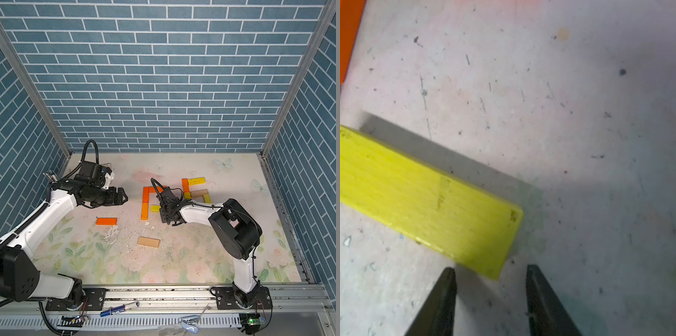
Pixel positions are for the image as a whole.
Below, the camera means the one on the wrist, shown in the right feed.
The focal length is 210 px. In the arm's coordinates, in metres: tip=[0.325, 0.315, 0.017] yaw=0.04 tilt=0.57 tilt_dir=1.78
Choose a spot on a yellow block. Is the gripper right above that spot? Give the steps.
Yellow block: pixel (416, 200)
Where the gripper would land: (486, 275)
Offset right in the image ≈ -0.028 m
Offset up in the image ≈ 0.031 m
Image right, in the arm's axes = (cos(yaw), sin(yaw)) = (cos(0.04), sin(0.04)) = (0.999, 0.040)
Image up, in the arm's axes = (-sin(yaw), cos(yaw)) = (-0.040, 0.999)
Move = offset right * image right + offset up * image up = -0.028 * (0.999, 0.040) + 0.031 * (-0.040, 0.999) = (-0.029, 0.030) m
Goal = tip + move = (0.325, 0.315) + (-0.029, 0.030) = (0.296, 0.345) m
Length of the move = sqrt((-0.029)^2 + 0.030^2) = 0.042 m
Lined up (within 0.02 m)? 0.042 >= 0.02, so no
